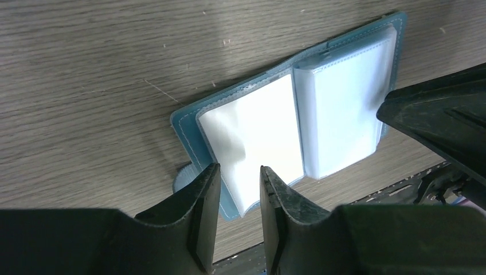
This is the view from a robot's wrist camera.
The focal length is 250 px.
Tell me the along-axis distance from the gripper's tips to the card holder located at (228, 134). Answer in m.

0.013

Verify: TCP axis passes within 0.04 meters of the card holder located at (228, 134). (yes/no)

yes

